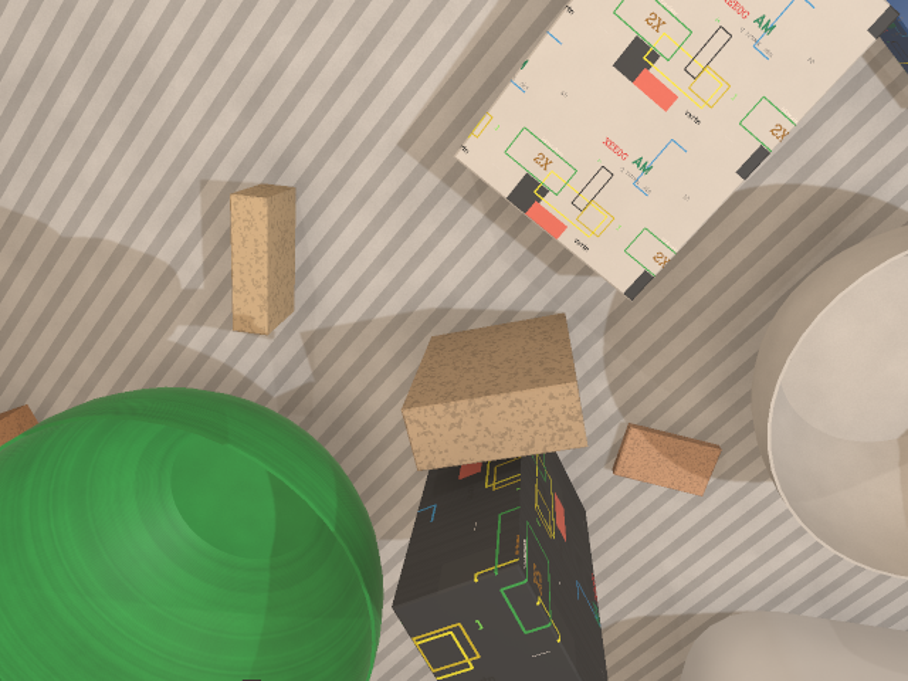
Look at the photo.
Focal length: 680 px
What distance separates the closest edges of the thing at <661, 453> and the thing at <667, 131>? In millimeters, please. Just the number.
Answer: 82
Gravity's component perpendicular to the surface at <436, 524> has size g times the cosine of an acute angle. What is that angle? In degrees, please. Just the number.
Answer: 90
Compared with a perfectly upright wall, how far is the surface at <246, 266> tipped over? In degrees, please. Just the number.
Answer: 90
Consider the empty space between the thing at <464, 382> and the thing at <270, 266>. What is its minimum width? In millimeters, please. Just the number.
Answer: 76
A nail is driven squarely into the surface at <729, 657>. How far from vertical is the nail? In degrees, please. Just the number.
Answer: 90
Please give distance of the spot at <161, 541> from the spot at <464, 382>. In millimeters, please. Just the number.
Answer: 240
